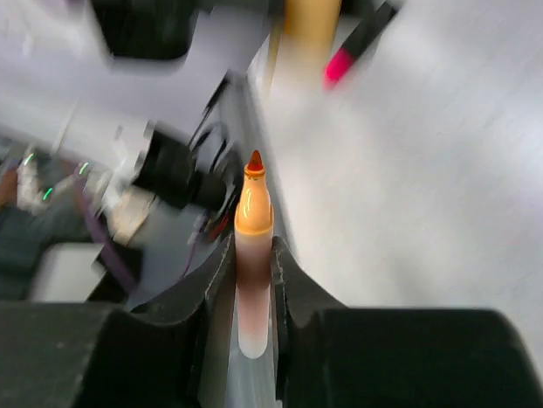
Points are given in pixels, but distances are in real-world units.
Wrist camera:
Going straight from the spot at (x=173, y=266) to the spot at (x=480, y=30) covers 57.5 centimeters.
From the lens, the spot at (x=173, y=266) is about 64.5 centimeters away.
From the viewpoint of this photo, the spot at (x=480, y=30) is 25.7 centimeters away.
